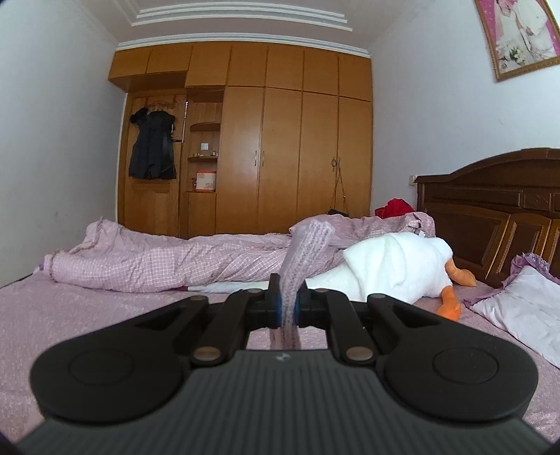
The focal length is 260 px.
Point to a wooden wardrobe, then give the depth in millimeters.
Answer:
[280, 140], 2595 millimeters

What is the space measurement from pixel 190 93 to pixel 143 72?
0.667 m

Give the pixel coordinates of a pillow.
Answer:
[522, 305]

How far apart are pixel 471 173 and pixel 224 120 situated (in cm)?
226.2

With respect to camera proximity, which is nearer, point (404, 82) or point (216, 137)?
point (404, 82)

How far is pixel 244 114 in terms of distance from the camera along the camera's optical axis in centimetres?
251.6

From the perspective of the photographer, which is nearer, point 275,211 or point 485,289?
point 485,289

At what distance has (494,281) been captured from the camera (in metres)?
0.861

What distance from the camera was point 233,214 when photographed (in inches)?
103.32

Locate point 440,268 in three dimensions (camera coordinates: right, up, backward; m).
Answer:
(0.544, -0.168, -0.785)

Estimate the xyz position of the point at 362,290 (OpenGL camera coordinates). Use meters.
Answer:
(0.217, -0.195, -0.686)

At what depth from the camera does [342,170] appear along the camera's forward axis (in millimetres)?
2724

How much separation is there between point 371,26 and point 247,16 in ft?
4.242

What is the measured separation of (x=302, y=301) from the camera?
0.101 m

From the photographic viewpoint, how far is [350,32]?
226.4cm

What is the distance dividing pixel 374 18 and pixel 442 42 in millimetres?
940

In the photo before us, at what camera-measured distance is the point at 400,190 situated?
2.181 metres

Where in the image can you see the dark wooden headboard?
(490, 210)

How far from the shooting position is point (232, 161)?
256.3 centimetres

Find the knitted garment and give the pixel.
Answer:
[308,249]

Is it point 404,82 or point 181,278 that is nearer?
point 181,278
